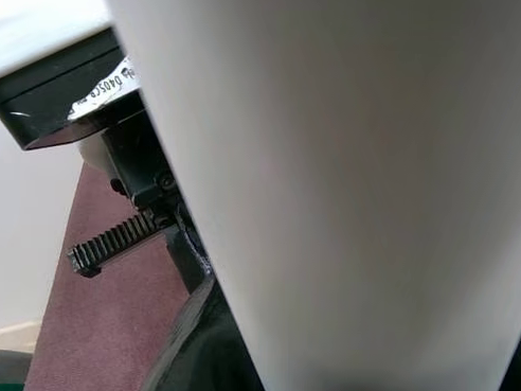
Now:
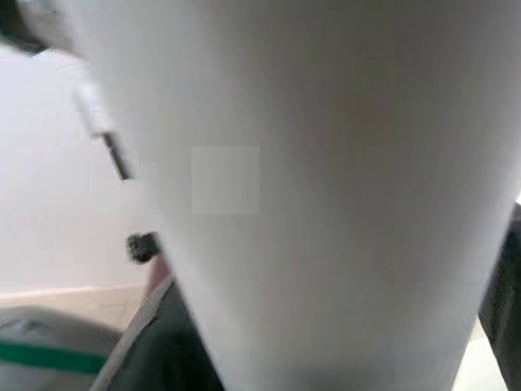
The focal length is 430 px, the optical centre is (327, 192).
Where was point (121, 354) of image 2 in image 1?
on the gripper
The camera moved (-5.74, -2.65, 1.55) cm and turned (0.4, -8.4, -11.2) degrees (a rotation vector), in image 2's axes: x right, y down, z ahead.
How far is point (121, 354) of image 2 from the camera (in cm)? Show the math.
Match in image 1: it moves with the camera, so can't triangulate
Estimated depth ≈ 6.6 cm
